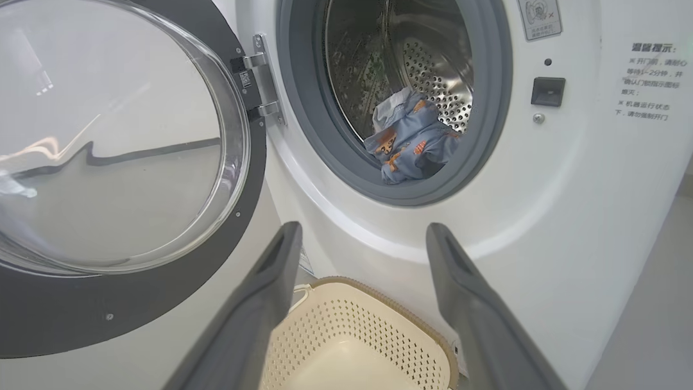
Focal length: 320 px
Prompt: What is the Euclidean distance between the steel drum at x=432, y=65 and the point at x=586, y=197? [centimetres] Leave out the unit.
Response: 52.1

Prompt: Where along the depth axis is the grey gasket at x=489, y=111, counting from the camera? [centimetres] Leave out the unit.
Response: 28.5

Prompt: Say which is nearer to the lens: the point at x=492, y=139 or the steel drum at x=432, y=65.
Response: point at x=492, y=139

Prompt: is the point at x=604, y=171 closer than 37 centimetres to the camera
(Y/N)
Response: Y.

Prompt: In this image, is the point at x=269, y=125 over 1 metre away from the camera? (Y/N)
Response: N.

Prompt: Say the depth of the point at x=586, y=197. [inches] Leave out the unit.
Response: 9.6

